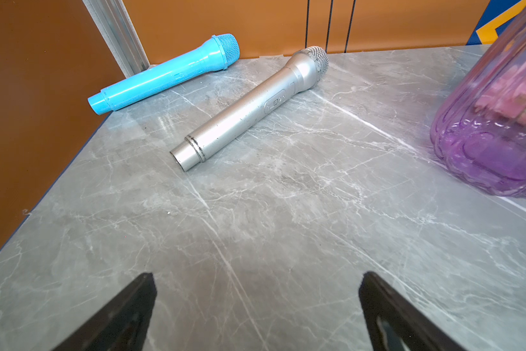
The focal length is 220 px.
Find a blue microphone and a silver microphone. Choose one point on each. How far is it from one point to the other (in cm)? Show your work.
Blue microphone: pixel (217, 54), depth ≈ 34.0 cm
Silver microphone: pixel (305, 67), depth ≈ 27.5 cm
Offset across the image ≈ 13.2 cm
Depth offset = 34.0 - 27.5 = 6.5 cm
Straight-line distance = sqrt(offset across the image^2 + depth offset^2) = sqrt(13.2^2 + 6.5^2) = 14.7 cm
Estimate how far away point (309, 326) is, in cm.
13.9
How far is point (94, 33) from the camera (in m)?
0.364
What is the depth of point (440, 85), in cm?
28.6
